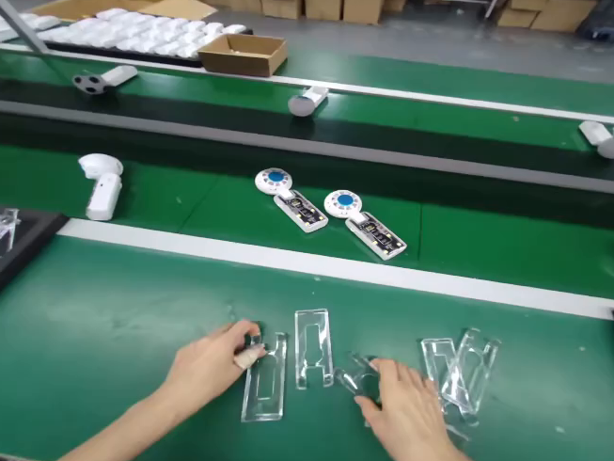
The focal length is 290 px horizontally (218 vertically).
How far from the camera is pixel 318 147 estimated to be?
0.581 meters

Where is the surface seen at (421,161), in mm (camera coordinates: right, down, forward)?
(234, -186, 555)

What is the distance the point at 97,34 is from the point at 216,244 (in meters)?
1.051

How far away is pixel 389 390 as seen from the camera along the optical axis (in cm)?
33.0

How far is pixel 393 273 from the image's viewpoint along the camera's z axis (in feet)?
1.523

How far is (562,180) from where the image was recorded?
1.657ft

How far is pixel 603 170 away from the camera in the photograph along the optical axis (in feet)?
2.284

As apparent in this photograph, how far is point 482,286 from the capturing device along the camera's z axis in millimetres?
441

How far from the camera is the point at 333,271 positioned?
47.3 cm

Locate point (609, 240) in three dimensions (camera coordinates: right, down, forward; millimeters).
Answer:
(542, 27, 467)

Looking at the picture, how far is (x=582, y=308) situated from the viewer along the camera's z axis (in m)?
0.408

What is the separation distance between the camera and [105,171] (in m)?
0.558

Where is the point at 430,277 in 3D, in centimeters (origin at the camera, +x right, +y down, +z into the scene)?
(19.7, 9.8, 45.7)

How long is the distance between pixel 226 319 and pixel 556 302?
486 mm

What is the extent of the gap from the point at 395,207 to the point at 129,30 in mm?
1165
